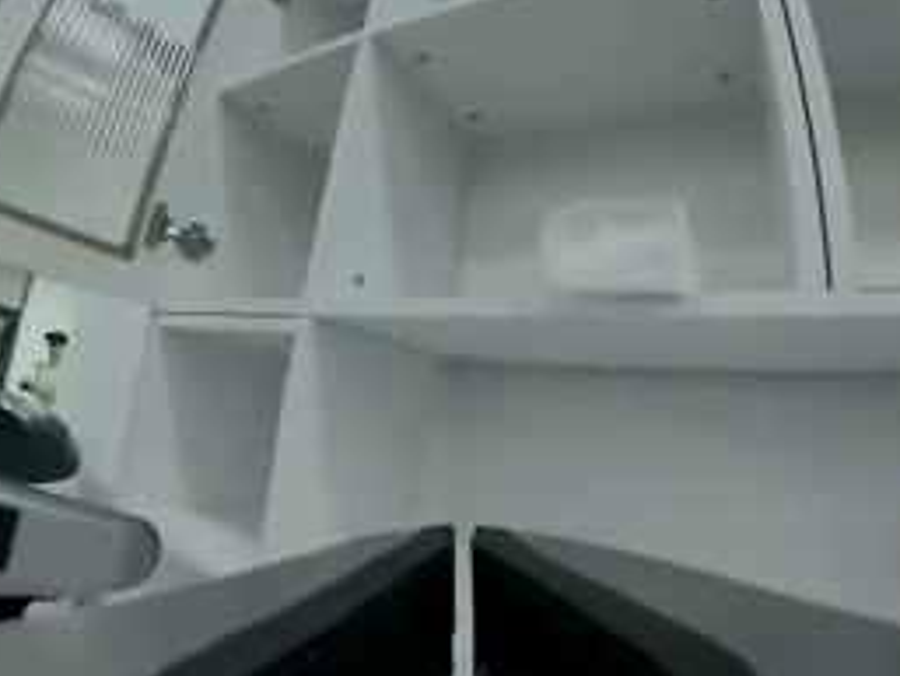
width check, the pack vs 5 inches: is it wider
Yes or no? no
The length of the pack is what? Tell me briefly. Estimated 4.1 inches.
